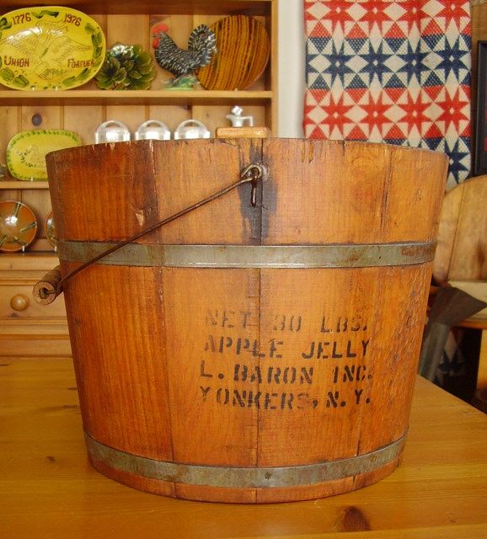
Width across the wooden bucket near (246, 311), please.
I'd put it at 31.8 cm.
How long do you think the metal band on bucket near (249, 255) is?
Estimated 31.0 cm.
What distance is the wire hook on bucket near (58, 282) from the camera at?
Around 81.9 cm.
